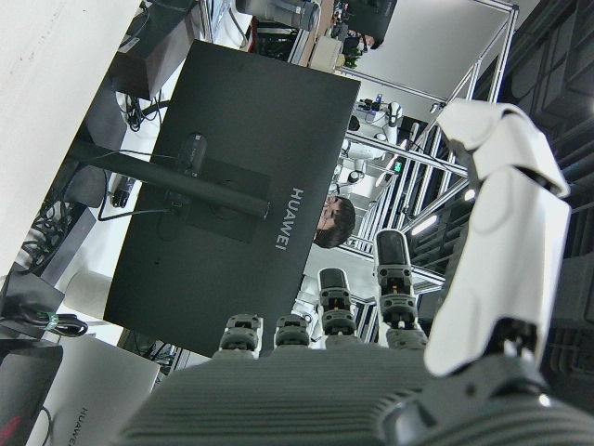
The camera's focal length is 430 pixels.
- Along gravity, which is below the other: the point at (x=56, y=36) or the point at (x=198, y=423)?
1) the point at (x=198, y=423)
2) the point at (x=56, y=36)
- 2) the point at (x=56, y=36)
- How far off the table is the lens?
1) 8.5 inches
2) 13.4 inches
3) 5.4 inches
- 2) 13.4 inches
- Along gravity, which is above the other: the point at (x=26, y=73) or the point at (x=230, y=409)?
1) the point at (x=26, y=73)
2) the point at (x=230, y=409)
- 2) the point at (x=230, y=409)
